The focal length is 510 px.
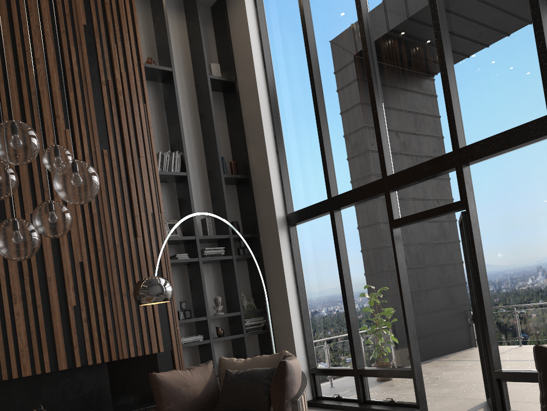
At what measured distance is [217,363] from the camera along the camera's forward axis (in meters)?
6.48

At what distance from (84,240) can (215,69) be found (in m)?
3.24

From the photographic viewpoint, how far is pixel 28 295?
4.92 meters

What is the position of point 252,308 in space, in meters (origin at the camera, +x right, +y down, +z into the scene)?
(-0.29, 1.44, 7.03)

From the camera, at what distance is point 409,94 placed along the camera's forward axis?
17.7 feet

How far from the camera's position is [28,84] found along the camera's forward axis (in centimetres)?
552

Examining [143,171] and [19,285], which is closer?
[19,285]

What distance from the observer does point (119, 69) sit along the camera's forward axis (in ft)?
20.4

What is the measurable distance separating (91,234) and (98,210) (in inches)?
11.2

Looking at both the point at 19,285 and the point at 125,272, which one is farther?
the point at 125,272

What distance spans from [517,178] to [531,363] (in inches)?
63.1

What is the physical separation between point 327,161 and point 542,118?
249 centimetres

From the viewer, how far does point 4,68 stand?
17.8ft

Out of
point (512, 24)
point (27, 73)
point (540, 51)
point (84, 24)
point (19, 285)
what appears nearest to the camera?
point (540, 51)

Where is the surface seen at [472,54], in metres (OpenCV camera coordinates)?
(1.79, -1.33, 4.87)

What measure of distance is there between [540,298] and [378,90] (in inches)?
107

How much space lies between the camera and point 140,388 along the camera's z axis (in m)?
5.51

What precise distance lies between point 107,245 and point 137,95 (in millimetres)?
1871

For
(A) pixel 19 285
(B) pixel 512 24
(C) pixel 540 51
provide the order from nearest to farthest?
(C) pixel 540 51 → (B) pixel 512 24 → (A) pixel 19 285

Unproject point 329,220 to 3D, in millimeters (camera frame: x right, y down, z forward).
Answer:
(692, 186, 6287)

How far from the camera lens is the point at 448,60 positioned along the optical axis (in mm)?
4997

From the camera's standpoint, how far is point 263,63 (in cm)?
721

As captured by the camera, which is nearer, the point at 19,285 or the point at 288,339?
the point at 19,285
